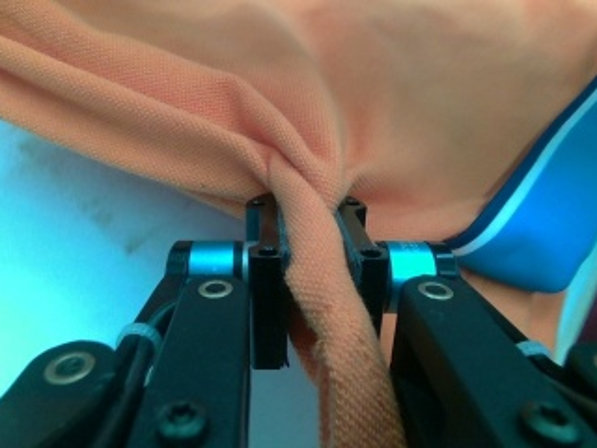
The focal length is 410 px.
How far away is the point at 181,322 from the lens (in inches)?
2.49

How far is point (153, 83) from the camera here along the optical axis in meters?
0.12

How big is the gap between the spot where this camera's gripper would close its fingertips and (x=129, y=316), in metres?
0.07

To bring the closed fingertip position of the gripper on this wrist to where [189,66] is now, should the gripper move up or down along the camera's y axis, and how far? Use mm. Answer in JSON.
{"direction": "up", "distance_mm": 58}

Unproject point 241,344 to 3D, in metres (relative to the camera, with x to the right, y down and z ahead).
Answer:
(-0.009, 0.018, 0.060)

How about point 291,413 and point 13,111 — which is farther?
point 291,413

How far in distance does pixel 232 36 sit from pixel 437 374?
13.3 centimetres

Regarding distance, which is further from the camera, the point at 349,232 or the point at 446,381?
the point at 349,232

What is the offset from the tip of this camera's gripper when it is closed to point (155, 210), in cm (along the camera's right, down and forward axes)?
(-6.0, -1.3, 5.0)

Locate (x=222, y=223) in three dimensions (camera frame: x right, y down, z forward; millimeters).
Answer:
(-32, 0, 165)

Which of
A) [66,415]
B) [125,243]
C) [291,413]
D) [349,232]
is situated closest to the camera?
[66,415]

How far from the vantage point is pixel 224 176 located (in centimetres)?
11.0

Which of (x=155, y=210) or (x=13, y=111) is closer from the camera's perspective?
(x=13, y=111)

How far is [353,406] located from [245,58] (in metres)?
0.12

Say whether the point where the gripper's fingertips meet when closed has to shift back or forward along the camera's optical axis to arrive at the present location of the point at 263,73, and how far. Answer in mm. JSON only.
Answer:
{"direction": "forward", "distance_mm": 20}

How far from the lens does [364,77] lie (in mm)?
163

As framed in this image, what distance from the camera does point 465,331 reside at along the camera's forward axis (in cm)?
6.5

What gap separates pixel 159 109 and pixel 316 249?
5.9 cm

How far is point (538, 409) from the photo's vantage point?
0.163 feet

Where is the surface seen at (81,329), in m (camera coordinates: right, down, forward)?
(-0.076, 0.037, 0.135)

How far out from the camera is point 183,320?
0.06 m

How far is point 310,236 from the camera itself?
9.0cm

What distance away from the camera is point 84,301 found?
140 mm

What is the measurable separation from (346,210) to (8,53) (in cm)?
10.1

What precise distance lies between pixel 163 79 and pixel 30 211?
0.08 meters

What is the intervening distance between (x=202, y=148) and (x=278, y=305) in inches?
1.92

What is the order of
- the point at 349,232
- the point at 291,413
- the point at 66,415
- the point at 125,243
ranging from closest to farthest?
the point at 66,415 → the point at 349,232 → the point at 291,413 → the point at 125,243
